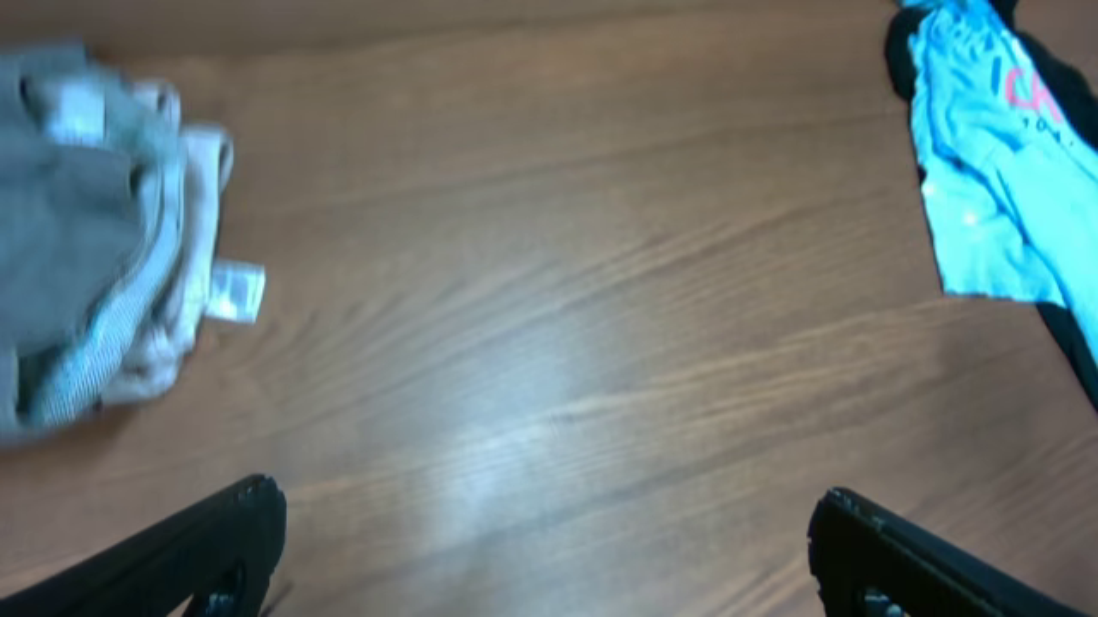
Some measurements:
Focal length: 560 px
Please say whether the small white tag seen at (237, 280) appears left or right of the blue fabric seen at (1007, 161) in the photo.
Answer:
left
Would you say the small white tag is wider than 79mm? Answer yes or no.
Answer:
no
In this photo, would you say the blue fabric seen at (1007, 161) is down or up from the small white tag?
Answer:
up
